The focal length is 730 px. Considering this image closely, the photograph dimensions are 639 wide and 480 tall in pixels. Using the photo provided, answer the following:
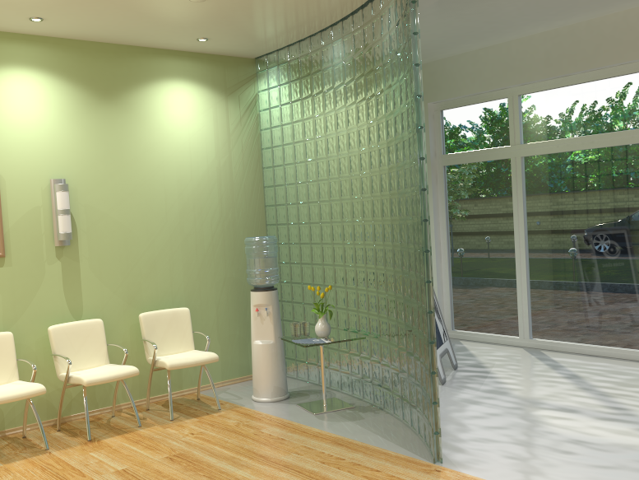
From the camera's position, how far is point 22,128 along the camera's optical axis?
20.3 ft

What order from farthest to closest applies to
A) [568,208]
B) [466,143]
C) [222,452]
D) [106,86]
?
[466,143]
[568,208]
[106,86]
[222,452]

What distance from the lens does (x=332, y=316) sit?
687cm

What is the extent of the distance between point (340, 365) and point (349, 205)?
1.51 meters

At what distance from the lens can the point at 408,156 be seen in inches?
202

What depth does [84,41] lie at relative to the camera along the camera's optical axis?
21.4ft

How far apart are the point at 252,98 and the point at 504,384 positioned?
3.83m

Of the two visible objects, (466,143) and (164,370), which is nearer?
(164,370)

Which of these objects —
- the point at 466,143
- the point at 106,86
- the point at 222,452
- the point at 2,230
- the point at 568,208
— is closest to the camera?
the point at 222,452

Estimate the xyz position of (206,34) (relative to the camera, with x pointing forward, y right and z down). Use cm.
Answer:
(657, -101, -184)

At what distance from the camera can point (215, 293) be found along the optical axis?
735cm

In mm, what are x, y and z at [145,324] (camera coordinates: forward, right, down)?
(6633, -1585, 770)

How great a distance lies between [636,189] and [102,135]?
5.23m

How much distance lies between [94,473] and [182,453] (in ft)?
2.08

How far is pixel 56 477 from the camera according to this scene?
4.97 meters

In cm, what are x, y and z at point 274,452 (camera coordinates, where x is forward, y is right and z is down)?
(521, -32, 152)

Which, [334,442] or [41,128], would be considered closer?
[334,442]

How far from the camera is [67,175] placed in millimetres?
6427

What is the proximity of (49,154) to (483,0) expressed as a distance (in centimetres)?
406

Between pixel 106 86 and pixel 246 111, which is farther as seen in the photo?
pixel 246 111

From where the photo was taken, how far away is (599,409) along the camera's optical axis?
19.0ft

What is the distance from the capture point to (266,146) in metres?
7.64

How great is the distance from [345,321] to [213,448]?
1.82 metres
